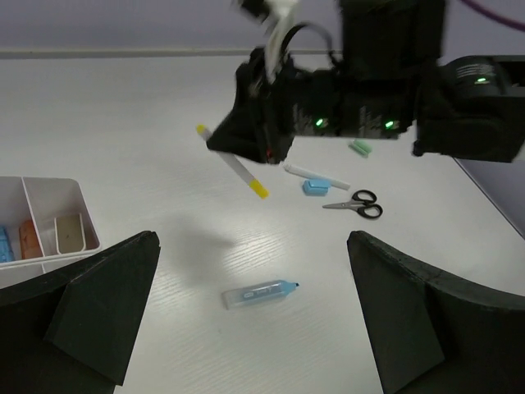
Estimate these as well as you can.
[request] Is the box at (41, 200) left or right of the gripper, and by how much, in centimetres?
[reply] Left by 23.5 cm.
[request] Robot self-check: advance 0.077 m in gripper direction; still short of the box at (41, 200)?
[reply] Yes.
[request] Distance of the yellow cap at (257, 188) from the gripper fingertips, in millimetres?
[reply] 256 mm.
